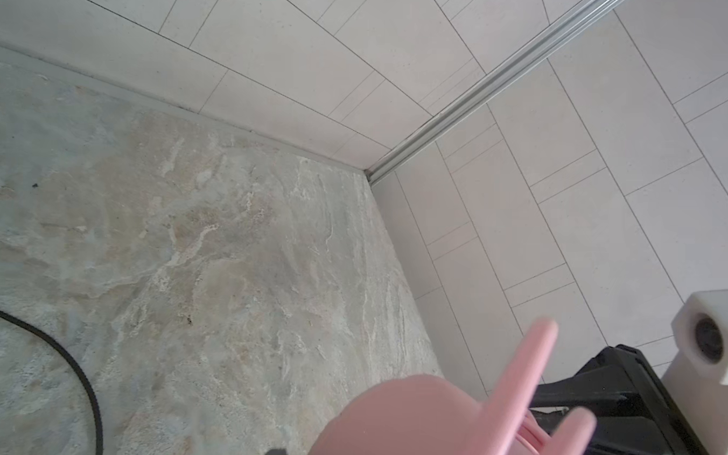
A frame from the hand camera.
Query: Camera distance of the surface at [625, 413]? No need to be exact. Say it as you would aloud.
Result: Eight inches.
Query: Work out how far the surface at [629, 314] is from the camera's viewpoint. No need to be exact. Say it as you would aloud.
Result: Twenty-five inches.
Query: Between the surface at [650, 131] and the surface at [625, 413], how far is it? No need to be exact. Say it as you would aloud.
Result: Twenty-four inches.
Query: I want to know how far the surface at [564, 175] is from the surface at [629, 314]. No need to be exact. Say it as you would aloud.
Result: Eleven inches.
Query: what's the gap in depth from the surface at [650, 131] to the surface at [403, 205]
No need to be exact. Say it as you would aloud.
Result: Eleven inches.
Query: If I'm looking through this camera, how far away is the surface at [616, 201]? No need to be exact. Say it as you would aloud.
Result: Twenty-six inches.
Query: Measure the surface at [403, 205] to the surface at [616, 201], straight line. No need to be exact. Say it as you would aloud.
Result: Seventeen inches.
